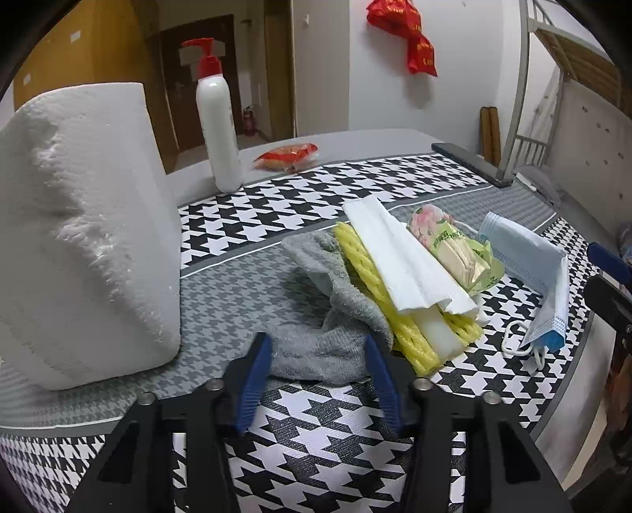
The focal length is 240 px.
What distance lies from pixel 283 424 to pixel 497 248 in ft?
0.70

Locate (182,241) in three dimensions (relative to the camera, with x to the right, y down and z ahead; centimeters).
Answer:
(-13.5, -3.3, 21.4)

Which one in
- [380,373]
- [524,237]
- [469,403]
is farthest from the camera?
[524,237]

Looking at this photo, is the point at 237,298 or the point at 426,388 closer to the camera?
the point at 426,388

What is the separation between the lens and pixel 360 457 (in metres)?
0.10

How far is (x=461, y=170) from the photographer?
13.04 inches

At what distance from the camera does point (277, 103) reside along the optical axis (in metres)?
2.15

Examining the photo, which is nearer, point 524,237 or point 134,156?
point 134,156

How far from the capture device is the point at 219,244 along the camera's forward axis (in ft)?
0.68

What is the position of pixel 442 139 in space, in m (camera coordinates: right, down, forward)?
(0.942, -1.025, 1.460)

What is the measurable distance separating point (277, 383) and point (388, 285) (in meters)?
0.08

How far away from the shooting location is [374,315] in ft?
0.39

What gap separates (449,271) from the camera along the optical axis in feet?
0.47

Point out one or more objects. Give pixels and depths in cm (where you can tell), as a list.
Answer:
- red snack packet (286, 154): 29.6 cm
- big white foam block (79, 237)
- blue face mask (529, 261)
- houndstooth tablecloth (316, 426): 10.9 cm
- grey sock (324, 347): 12.9 cm
- folded white tissue (399, 257): 14.5 cm

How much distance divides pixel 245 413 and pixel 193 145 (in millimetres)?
3909

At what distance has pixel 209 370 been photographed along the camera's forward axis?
5.08 inches

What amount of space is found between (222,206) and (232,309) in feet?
0.48

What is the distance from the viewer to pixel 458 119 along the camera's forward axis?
137.1cm
